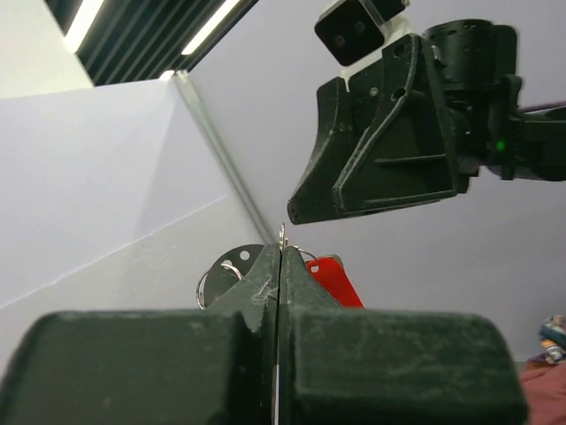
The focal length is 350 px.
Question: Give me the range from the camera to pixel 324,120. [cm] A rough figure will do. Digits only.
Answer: 23

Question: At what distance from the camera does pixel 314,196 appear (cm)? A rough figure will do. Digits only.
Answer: 19

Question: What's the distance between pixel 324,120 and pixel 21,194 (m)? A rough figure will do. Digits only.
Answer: 0.63

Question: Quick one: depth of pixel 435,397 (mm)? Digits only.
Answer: 30

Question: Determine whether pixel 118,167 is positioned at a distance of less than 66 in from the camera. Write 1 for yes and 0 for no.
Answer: 1

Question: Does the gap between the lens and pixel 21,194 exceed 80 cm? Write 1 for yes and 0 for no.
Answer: 0

